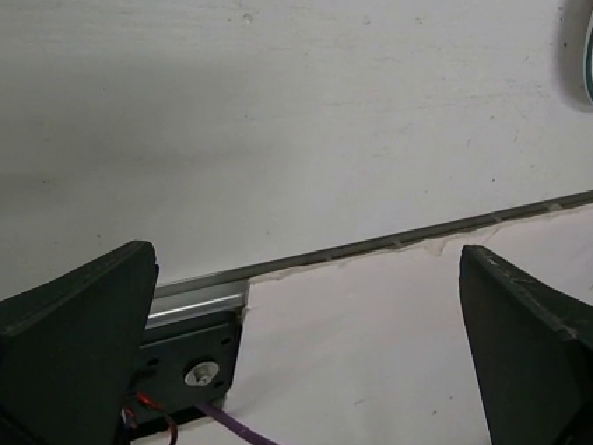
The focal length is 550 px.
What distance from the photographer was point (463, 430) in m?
0.677

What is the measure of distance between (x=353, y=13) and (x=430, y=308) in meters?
0.258

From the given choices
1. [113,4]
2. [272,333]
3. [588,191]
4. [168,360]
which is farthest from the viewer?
[588,191]

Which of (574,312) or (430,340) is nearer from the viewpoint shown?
(574,312)

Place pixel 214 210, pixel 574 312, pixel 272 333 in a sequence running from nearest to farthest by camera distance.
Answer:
pixel 574 312
pixel 214 210
pixel 272 333

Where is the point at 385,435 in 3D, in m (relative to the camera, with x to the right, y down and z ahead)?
(0.089, 0.211, 0.550)

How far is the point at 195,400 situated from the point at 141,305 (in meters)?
0.213

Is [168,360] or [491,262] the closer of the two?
[491,262]

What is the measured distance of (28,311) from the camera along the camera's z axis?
9.8 centimetres

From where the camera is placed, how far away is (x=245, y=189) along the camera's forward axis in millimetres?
254

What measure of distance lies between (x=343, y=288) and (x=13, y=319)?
25.8 cm

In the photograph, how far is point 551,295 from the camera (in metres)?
0.102

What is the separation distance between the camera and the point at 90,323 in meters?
0.114

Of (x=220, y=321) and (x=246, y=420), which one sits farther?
(x=246, y=420)

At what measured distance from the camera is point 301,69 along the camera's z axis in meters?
0.225

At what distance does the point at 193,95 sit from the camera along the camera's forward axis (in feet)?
0.691

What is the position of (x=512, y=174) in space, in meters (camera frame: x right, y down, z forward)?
(0.143, -0.032, 0.354)

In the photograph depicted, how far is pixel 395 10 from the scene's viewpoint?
227mm

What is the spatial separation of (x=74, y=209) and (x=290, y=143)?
3.71 inches

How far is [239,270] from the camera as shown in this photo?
292 mm

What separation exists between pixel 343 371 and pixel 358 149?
20.4cm

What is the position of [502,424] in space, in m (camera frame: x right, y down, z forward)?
(0.042, 0.042, 0.112)

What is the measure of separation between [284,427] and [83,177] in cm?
28.7
